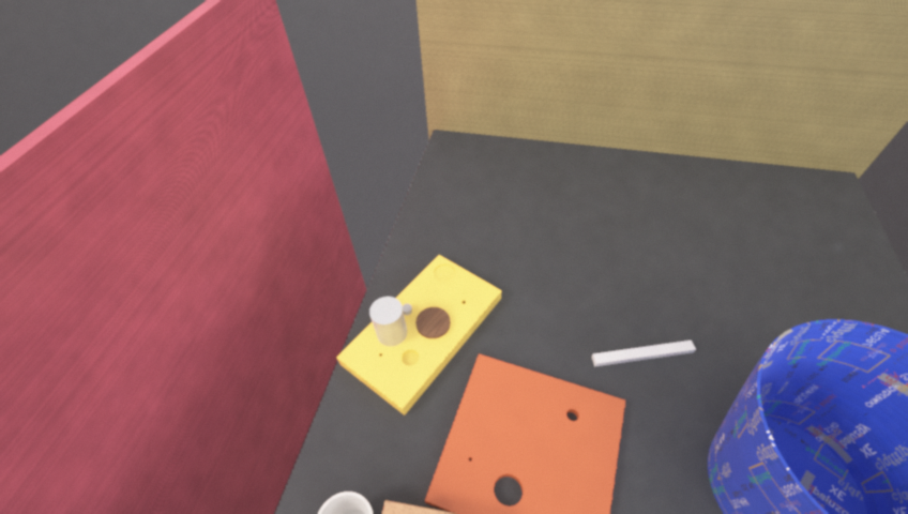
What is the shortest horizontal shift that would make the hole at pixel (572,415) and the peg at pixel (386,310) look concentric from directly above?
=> 9 inches
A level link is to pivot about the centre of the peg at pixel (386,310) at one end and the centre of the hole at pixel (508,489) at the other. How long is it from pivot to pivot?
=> 9 inches
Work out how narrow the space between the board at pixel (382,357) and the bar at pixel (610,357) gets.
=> 5 inches
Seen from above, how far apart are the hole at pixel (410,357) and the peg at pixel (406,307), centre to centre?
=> 3 inches
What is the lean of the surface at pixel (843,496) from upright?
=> 90°
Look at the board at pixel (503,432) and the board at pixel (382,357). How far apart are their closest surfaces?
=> 1 inch
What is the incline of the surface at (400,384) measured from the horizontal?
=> 0°
